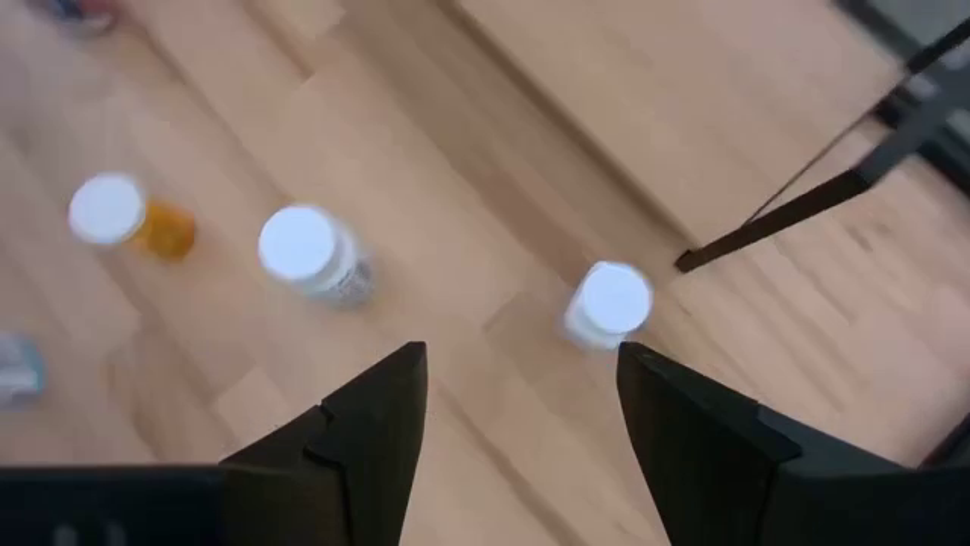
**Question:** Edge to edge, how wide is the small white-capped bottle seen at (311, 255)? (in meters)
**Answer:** Something like 0.045 m.

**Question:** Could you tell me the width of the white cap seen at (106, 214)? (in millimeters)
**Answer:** It measures about 47 mm.

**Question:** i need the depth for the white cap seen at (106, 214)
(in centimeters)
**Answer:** Maybe 30.7 cm.

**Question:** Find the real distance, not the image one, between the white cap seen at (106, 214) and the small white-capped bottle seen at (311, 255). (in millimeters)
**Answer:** Looks like 150 mm.

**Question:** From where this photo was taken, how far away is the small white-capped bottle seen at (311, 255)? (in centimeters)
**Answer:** Depth: 27.1 cm.

